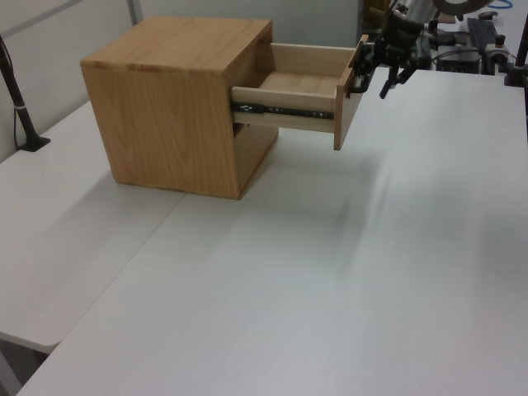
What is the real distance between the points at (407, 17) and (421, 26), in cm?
5.9
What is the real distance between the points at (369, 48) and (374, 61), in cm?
4.1
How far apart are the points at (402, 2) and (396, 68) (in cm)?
14.1
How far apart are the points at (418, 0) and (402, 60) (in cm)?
13.7
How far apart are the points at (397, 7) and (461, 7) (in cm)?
16.3
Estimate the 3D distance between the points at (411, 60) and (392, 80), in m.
0.056
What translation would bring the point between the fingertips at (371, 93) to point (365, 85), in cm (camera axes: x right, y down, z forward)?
-1.8, -1.3, -2.5
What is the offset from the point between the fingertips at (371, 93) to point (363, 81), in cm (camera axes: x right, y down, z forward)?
-2.4, -2.2, -2.7
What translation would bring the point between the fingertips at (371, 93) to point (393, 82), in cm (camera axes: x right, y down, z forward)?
4.1, -1.9, -2.9
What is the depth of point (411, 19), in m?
0.990
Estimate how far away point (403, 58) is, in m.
1.073
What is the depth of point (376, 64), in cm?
107.2
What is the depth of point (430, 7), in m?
0.980
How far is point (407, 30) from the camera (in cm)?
100.9
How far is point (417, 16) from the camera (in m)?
0.986
